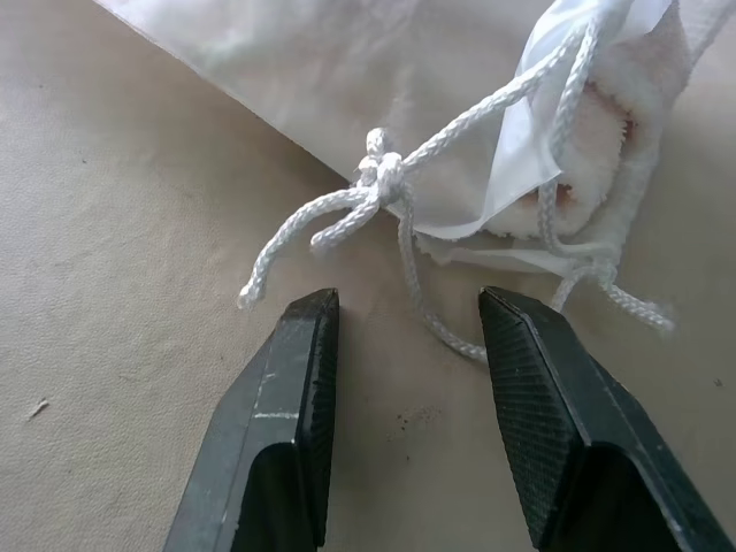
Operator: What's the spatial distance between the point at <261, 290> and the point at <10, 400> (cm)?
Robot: ~4.9 centimetres
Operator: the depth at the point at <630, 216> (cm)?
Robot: ~10.7 centimetres
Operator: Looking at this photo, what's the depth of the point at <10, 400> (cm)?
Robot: ~8.1 centimetres
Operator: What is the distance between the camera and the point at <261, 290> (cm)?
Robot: ~9.5 centimetres
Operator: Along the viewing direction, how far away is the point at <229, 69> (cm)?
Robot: ~9.2 centimetres
